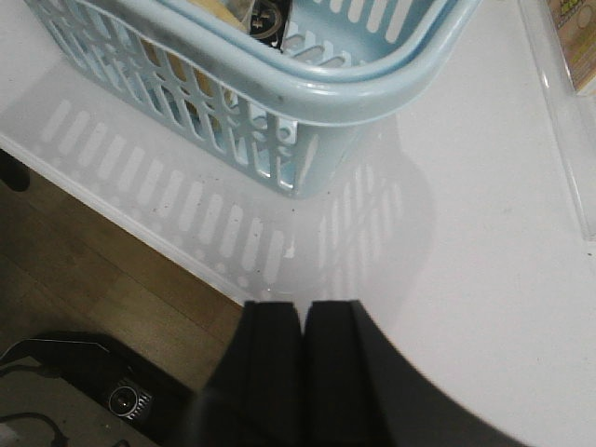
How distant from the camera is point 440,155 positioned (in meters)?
0.398

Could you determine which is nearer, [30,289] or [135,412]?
[135,412]

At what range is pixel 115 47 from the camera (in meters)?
0.302

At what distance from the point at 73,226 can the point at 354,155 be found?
1022mm

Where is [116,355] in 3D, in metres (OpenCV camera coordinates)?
(-0.418, 0.334, 1.084)

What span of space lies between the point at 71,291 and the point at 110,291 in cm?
9.3

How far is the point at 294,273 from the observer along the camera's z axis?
35.1 cm

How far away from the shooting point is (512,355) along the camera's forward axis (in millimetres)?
340

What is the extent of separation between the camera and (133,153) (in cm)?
37.8

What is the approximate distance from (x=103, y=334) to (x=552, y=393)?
1.018 metres

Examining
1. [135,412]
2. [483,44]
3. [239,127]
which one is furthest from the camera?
[135,412]

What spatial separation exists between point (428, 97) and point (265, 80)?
27.2 cm

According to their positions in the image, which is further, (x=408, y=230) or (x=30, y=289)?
(x=30, y=289)

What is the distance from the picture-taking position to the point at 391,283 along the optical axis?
354 millimetres

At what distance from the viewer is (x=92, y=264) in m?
1.164

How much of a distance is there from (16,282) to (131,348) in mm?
333

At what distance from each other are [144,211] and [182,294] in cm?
83.6

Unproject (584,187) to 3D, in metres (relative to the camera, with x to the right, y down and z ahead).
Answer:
(0.248, -0.021, 0.397)

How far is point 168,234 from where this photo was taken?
35.5 centimetres

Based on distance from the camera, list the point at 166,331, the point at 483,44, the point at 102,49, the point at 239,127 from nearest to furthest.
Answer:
the point at 239,127 → the point at 102,49 → the point at 483,44 → the point at 166,331

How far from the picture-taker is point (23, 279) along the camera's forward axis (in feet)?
3.732

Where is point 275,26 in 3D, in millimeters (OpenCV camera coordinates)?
(-17, -159, 393)

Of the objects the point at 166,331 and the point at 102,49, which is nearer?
the point at 102,49
